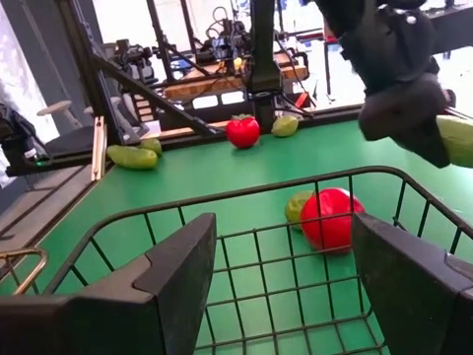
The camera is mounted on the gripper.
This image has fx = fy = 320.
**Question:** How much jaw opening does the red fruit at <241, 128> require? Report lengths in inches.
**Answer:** I'd estimate 2.7 inches.

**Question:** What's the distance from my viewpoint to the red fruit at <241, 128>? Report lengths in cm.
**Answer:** Around 65.2 centimeters.

